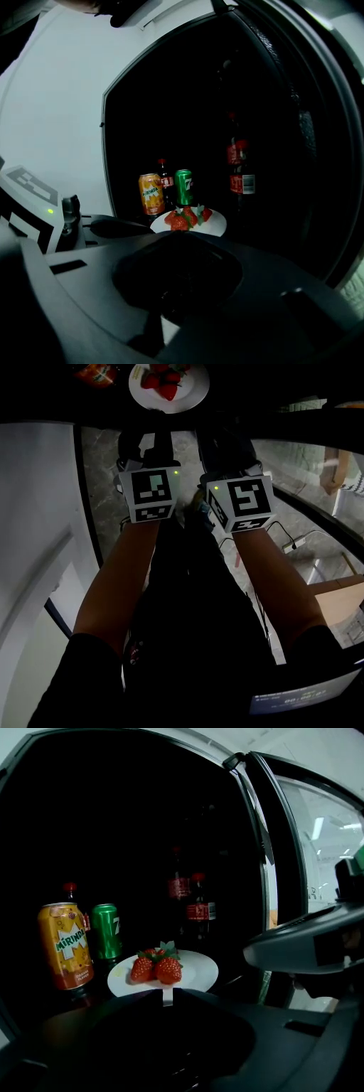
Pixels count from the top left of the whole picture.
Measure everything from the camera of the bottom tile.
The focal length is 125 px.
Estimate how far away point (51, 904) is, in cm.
11.0
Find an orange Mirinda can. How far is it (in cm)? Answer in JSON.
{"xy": [66, 947], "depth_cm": 11.8}
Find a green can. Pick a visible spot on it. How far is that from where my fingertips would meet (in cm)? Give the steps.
Where the fingertips would meet: pixel (175, 982), depth ≈ 11.0 cm
Green can: pixel (106, 930), depth ≈ 21.8 cm
Ahead = object depth - fingertip depth = 21.8 - 11.0 = 10.8 cm
Right of the fingertips ≈ -11.8 cm
Down from the fingertips ≈ -4.2 cm
Distance = √(ahead² + right² + down²) = √(10.8² + (-11.8)² + (-4.2)²) = 16.5 cm
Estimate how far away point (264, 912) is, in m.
0.18
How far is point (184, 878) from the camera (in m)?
0.25
